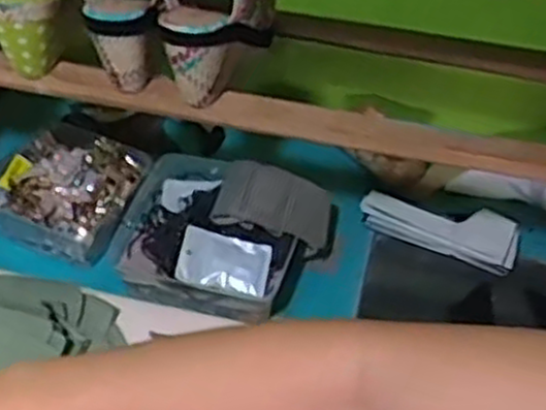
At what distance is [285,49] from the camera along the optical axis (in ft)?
3.427

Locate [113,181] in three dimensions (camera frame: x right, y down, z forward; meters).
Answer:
(-0.192, -0.028, 0.966)

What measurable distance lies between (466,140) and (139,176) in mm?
412

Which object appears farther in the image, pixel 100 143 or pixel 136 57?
pixel 100 143

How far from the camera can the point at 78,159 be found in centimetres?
99.0

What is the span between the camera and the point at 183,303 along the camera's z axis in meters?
0.895

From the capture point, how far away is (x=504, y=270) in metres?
0.958

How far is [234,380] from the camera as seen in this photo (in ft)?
1.315

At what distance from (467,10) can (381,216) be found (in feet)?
0.899

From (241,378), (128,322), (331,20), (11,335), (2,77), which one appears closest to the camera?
(241,378)

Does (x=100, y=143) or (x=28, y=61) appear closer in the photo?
(x=28, y=61)

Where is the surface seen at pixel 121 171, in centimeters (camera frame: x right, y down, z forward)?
(-18.4, -4.0, 97.5)

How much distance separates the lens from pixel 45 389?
42.0cm

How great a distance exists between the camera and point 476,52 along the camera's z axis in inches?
35.57

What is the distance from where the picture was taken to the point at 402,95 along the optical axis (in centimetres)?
113.4

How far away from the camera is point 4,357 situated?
65.7cm

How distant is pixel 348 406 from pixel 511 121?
2.782 feet

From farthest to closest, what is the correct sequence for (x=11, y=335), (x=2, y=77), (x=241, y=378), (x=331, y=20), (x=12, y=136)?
1. (x=12, y=136)
2. (x=331, y=20)
3. (x=2, y=77)
4. (x=11, y=335)
5. (x=241, y=378)

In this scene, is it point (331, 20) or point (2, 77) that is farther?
point (331, 20)

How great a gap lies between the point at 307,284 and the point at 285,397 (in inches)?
22.05

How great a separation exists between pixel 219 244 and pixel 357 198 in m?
0.221

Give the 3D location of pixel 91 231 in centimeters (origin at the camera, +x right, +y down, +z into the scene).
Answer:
(-21.1, 3.2, 93.2)

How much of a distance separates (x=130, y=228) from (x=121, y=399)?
0.540 metres
